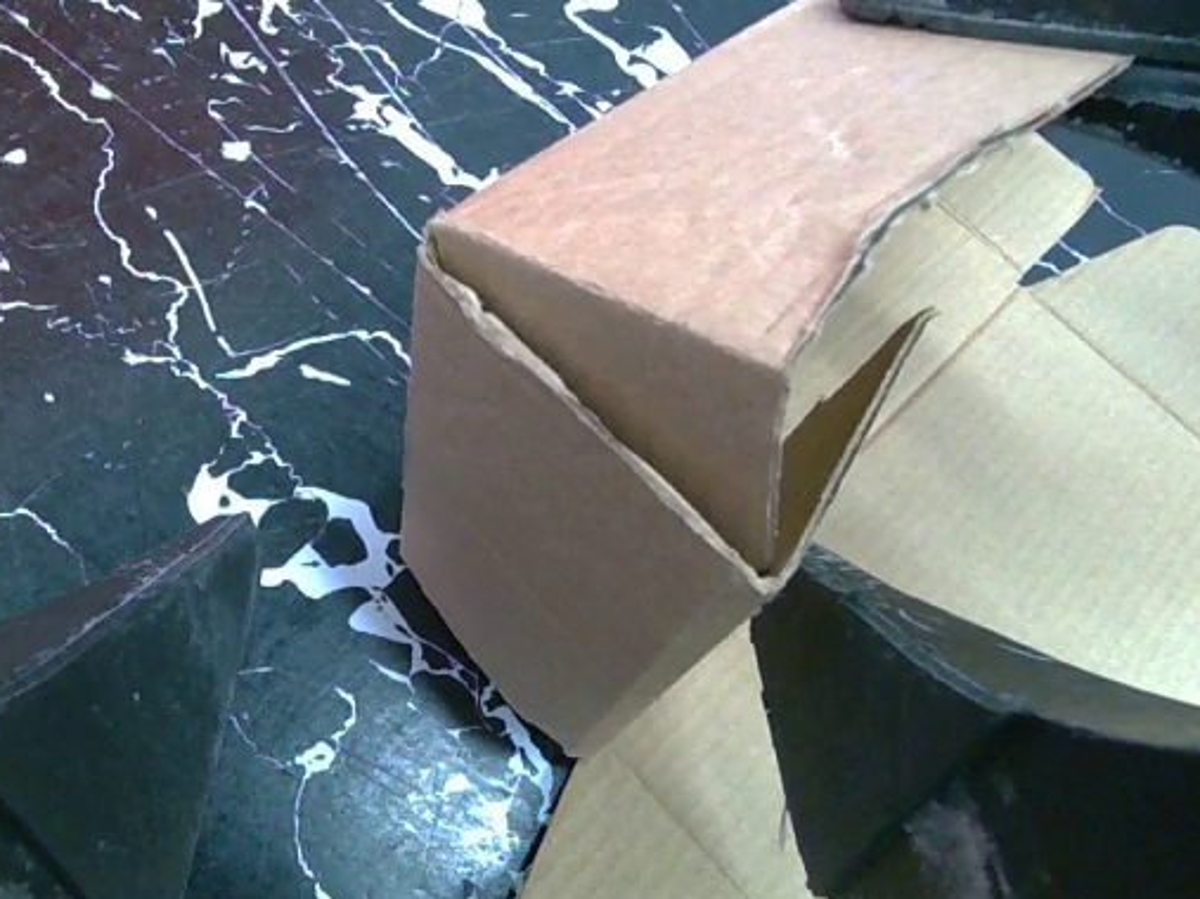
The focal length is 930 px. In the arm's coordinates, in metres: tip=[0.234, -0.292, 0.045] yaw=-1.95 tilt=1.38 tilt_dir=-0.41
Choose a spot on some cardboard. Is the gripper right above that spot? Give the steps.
Cardboard: at (626, 299)
Going straight down, the gripper lands at: (493, 544)
Offset right in the picture ≈ 0.001 m
Offset up in the picture ≈ -0.003 m
Picture right, in the arm's axes = (cos(yaw), sin(yaw)) = (cos(-1.95), sin(-1.95)) = (-0.370, -0.929)
Picture up, in the arm's axes = (-sin(yaw), cos(yaw)) = (0.929, -0.370)
Move = offset right × picture right + offset up × picture up = 0.001 × (-0.370, -0.929) + (-0.003) × (0.929, -0.370) = (-0.003, 0.000) m
New position = tip + move = (0.234, -0.292) + (-0.003, 0.000) = (0.231, -0.292) m
Distance to move = √((-0.003)² + 0.000²) = 0.003 m
Lined up (within 0.02 m)? 0.003 < 0.02, so yes
